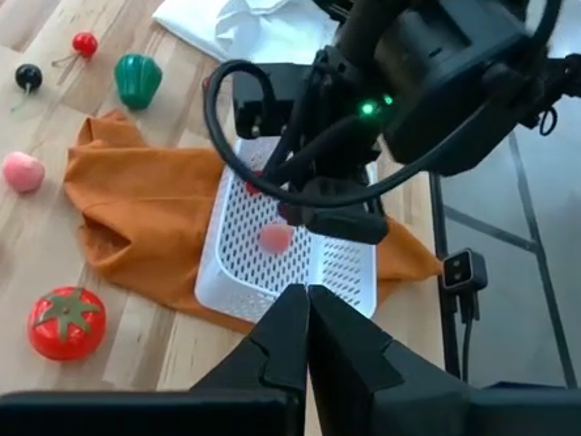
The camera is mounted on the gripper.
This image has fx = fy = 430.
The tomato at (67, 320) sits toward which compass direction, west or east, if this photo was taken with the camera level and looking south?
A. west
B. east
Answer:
B.
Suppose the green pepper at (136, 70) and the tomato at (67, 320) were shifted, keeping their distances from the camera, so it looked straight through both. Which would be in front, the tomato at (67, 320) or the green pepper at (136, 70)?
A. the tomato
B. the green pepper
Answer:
A.
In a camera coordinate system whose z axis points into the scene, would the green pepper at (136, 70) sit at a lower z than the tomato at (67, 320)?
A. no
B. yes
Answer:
A.
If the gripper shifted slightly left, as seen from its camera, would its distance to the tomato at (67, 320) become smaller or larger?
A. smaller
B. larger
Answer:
A.
